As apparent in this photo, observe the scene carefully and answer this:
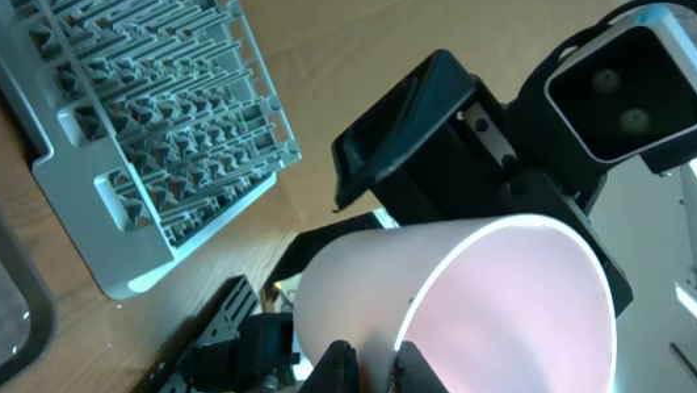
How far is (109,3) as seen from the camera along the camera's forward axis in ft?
1.67

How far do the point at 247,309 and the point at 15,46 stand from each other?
0.46m

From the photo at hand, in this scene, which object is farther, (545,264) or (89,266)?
(89,266)

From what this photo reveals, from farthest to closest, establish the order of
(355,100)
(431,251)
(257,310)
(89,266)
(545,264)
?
(355,100) > (257,310) > (89,266) > (545,264) > (431,251)

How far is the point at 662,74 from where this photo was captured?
0.14 metres

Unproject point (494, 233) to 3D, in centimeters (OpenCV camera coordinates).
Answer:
(3.9, 1.0, 11.2)

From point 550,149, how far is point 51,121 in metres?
0.45

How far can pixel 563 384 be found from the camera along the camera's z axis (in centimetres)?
12.0

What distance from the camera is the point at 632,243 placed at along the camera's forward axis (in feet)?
10.65

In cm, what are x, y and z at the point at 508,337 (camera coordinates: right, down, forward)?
(5.1, 4.5, 13.2)

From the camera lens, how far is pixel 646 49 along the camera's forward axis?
14.3cm

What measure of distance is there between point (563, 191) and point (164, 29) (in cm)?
57.3

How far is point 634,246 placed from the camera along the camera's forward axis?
3251mm

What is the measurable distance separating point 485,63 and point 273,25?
445 millimetres

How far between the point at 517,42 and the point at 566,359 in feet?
2.79

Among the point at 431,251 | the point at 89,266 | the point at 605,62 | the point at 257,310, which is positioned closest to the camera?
the point at 431,251

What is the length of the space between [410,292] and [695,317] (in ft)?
14.66

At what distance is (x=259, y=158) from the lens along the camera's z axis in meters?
0.81

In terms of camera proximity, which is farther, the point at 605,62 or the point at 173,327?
the point at 173,327

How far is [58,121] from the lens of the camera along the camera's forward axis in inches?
16.67

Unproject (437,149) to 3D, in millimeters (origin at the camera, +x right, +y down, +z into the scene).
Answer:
(41, -22, 195)

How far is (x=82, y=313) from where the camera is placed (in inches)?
17.53
